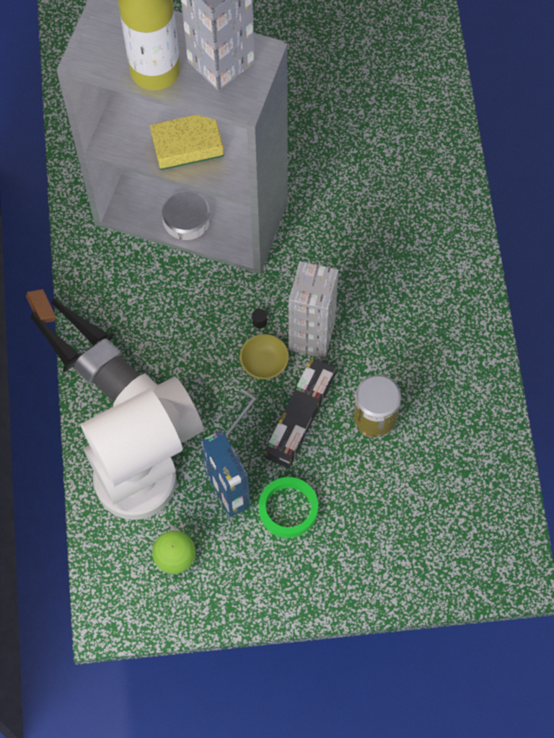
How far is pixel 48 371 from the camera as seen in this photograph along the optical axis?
3.488 meters

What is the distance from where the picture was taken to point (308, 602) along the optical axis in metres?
2.611

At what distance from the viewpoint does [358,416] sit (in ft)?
8.748

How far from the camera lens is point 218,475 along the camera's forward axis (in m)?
2.537

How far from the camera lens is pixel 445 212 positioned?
2.877 meters

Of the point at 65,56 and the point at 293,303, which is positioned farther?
the point at 293,303

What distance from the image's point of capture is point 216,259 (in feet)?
9.320

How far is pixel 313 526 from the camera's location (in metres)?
2.659

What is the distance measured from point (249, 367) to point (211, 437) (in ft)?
0.826

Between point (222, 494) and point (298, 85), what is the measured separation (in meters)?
0.832

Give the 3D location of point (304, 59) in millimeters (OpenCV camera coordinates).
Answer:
(52, -580, 3000)

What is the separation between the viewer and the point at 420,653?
3251 millimetres

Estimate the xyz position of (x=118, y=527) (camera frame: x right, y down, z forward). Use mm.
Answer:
(-263, 263, 2662)

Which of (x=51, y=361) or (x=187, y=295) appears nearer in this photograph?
(x=187, y=295)

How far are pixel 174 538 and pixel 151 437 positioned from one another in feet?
1.116

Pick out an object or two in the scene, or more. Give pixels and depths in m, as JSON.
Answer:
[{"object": "sponge", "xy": [186, 141], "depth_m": 2.599}, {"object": "block", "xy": [40, 305], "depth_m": 2.716}]

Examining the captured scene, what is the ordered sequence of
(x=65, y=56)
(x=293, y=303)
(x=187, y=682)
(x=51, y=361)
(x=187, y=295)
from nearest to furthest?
(x=65, y=56) → (x=293, y=303) → (x=187, y=295) → (x=187, y=682) → (x=51, y=361)

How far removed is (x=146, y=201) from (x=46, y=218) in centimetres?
80.7
